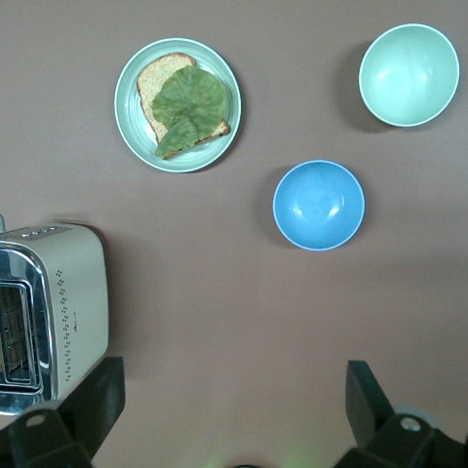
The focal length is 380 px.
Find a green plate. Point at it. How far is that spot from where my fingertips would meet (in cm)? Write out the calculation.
Where the fingertips would meet: pixel (235, 381), depth ~ 16.4 cm
Green plate: pixel (136, 131), depth ~ 60.1 cm
Forward = object depth - fingertip depth = 60.1 - 16.4 = 43.7 cm
Right of the fingertips ~ -18.7 cm
Down from the fingertips ~ -23.3 cm
Straight-line distance = sqrt(forward**2 + right**2 + down**2) = sqrt(43.7**2 + (-18.7)**2 + (-23.3)**2) = 52.9 cm
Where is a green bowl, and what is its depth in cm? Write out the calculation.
Position in the image: (409, 75)
Edges: (375, 41), (443, 109)
Span in pixels = sqrt((443 - 375)**2 + (109 - 41)**2) = 96 px
Actual span ~ 13.5 cm
Depth = focal length * actual span / span in pixels = 380 * 13.5 / 96 = 53.4 cm
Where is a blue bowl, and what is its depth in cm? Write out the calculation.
Position in the image: (318, 195)
Edges: (273, 205), (364, 205)
Span in pixels = 364 - 273 = 91 px
Actual span ~ 13.5 cm
Depth = focal length * actual span / span in pixels = 380 * 13.5 / 91 = 56.4 cm
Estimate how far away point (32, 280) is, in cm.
48.8
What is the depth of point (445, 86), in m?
0.529
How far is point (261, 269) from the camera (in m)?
0.644
